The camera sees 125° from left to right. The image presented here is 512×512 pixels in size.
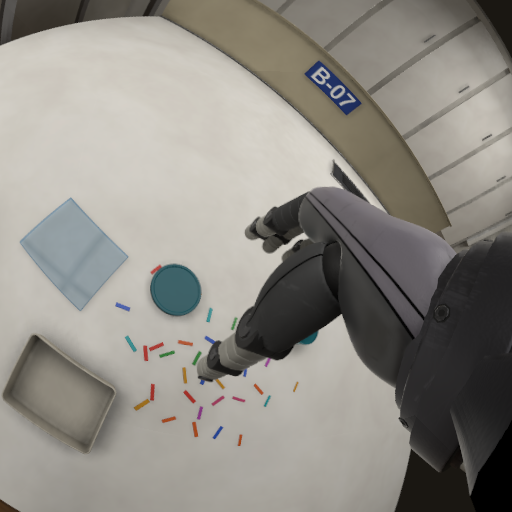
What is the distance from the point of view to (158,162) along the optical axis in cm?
52.5

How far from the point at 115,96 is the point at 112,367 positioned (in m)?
0.717

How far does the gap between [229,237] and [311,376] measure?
1.395 ft

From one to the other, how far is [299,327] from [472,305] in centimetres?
6.1

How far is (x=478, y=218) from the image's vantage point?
6.668 ft

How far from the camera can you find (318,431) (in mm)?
501

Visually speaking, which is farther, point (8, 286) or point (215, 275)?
point (215, 275)

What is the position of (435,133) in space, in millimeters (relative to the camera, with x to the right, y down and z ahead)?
(1815, -1239, 1665)

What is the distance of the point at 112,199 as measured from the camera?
42.1cm

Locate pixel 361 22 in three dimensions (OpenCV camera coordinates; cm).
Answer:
(94.2, -208.6, 120.1)

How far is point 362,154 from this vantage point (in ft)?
4.386

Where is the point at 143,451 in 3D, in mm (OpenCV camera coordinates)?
(-195, 339, 275)

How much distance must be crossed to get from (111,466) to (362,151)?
1.773 meters

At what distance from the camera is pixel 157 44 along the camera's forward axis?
2.408ft

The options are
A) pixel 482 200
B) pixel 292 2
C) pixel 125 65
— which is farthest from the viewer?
pixel 482 200

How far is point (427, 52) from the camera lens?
1.149m

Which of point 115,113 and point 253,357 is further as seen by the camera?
point 115,113

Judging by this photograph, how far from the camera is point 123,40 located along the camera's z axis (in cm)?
61.1

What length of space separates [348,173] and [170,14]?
64.19 inches

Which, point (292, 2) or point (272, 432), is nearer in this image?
point (272, 432)

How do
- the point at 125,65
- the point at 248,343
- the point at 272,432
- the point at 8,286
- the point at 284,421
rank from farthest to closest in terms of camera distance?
the point at 125,65 → the point at 284,421 → the point at 272,432 → the point at 8,286 → the point at 248,343

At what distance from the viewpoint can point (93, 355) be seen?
11.90 inches

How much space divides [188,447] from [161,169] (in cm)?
61.3
